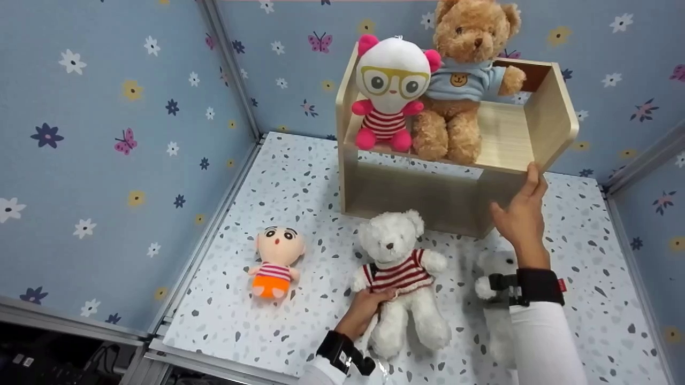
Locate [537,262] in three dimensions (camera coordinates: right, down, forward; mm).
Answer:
(310, 110, 468)

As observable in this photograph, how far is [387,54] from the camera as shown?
453 millimetres

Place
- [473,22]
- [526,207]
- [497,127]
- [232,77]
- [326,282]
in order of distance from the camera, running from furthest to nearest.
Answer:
[232,77]
[326,282]
[497,127]
[526,207]
[473,22]

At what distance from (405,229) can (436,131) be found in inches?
9.00

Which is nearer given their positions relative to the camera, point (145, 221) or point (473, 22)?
point (473, 22)

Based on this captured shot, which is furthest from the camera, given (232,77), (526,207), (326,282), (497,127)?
(232,77)

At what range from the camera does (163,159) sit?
2.172ft

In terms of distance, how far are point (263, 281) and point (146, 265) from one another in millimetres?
281

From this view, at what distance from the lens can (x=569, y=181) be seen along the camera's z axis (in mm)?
898

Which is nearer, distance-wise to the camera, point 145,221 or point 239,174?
point 145,221

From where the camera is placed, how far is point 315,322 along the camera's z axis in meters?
0.67

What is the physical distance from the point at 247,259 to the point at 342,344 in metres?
0.35

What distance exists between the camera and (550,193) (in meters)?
0.87

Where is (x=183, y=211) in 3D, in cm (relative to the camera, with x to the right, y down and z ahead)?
(-44.8, 4.1, 75.7)

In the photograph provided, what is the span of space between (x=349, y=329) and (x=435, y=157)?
1.258 feet

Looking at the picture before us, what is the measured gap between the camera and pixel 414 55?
45.4cm

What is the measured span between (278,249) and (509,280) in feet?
1.60

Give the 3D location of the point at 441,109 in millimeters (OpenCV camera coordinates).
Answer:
(179, -172, 556)

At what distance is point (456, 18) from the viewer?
474 mm

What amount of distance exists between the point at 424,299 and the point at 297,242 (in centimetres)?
32.8

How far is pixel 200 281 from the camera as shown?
72.3cm

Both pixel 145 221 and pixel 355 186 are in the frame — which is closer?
pixel 145 221

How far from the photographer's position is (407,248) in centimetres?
62.7
